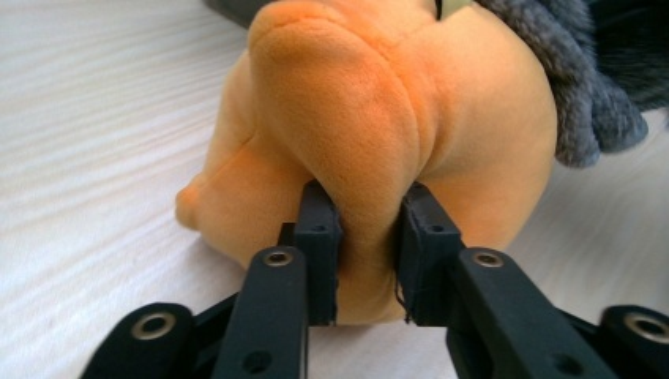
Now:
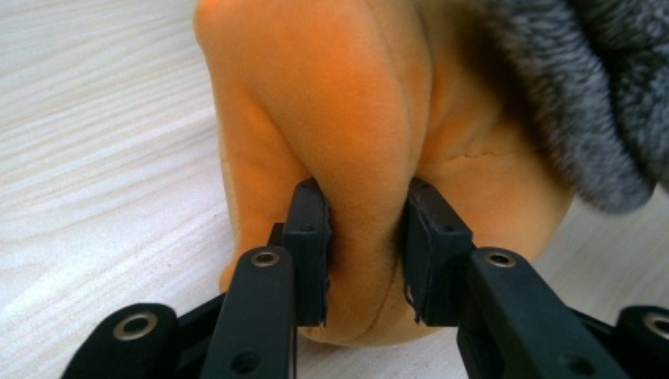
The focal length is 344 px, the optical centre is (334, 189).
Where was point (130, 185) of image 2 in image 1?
[90, 184]
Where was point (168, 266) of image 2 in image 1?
[133, 260]
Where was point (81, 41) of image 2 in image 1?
[33, 48]
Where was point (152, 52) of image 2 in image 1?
[111, 61]
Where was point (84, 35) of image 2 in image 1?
[36, 42]
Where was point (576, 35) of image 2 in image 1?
moved
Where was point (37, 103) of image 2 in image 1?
out of view
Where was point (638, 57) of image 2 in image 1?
moved
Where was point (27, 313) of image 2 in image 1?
out of view
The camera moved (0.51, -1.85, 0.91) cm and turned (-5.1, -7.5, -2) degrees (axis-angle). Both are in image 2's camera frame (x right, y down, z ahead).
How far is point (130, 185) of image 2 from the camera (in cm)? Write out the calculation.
In image 1: (90, 184)
Lens distortion: small
Without the rotation = (90, 184) rotated by (5.1, 7.5, 2) degrees = (152, 148)
Shift in y = 148 - 185 = -37 px
Pixels from centre = 148 - 189 = -41 px
Depth = (focal length × move down - pixels from centre × move ahead) / shift = (344 × (-1.85) - (-41) × 0.91) / (-37) = (-636.4 - (-37.31)) / (-37) = -599.09 / (-37) = 16.2 cm
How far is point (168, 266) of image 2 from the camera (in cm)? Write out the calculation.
In image 1: (133, 260)
Lens distortion: small
Without the rotation = (133, 260) rotated by (5.1, 7.5, 2) degrees = (190, 219)
Shift in y = 219 - 266 = -47 px
Pixels from centre = 219 - 189 = 30 px
Depth = (focal length × move down - pixels from centre × move ahead) / shift = (344 × (-1.85) - 30 × 0.91) / (-47) = (-636.4 - 27.3) / (-47) = -663.7 / (-47) = 14.1 cm
